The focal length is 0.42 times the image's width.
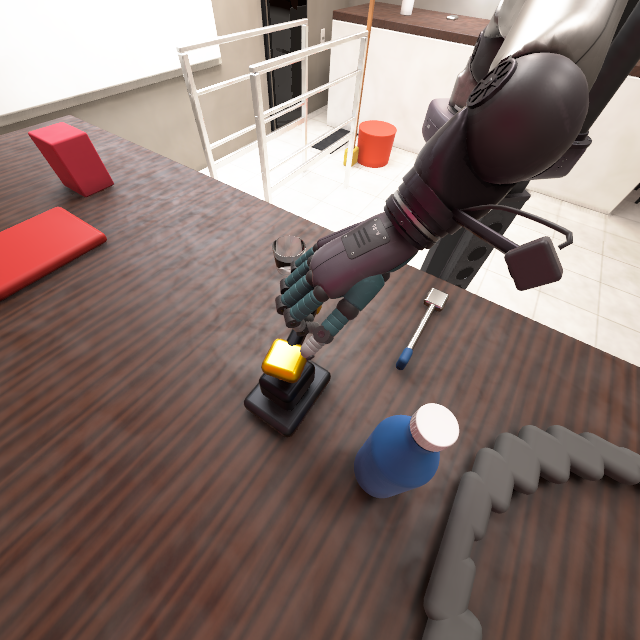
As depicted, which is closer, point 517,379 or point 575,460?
point 575,460

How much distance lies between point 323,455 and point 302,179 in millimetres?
2574

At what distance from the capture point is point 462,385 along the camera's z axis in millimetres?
481

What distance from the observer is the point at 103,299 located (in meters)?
0.55

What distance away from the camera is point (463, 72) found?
2.037 feet

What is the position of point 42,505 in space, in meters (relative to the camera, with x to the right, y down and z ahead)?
(-0.349, 0.234, 0.359)

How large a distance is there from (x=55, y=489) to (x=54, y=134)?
0.77 metres

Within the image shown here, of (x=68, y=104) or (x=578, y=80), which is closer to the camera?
(x=578, y=80)

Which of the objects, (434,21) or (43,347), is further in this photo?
(434,21)

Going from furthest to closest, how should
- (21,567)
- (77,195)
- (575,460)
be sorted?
(77,195)
(575,460)
(21,567)

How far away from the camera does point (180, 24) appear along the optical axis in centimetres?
185.3

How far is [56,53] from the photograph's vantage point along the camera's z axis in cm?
146.2

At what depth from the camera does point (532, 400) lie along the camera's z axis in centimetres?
47.1

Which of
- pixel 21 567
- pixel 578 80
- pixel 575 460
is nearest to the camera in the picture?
pixel 578 80

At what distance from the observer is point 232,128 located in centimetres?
261.8

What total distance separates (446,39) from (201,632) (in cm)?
339.2

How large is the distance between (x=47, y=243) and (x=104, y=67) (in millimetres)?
1788

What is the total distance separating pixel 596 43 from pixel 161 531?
1.964 ft

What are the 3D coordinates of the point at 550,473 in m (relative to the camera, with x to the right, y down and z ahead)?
(0.306, 0.204, 0.378)

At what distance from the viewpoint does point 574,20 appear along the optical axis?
17.9 centimetres

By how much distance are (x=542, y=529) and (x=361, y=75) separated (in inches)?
93.73

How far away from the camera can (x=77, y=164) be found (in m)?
0.69

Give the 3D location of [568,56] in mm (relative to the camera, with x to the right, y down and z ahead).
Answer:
(162, -172, 186)
